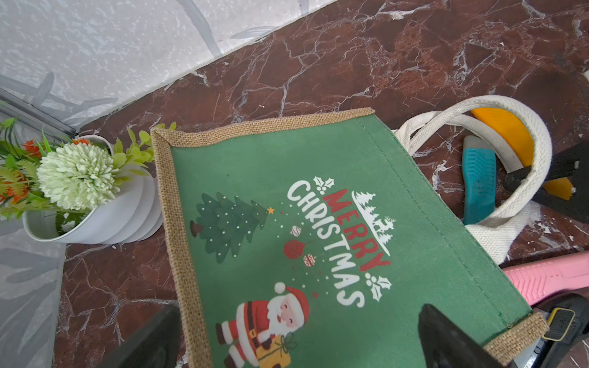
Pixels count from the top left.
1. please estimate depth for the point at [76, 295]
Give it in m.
0.375 m.
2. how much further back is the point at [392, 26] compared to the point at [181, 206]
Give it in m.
0.220 m.
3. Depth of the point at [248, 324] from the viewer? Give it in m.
0.151 m.
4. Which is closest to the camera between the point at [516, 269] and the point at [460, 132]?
The point at [516, 269].
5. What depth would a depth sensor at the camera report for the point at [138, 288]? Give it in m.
0.351 m.
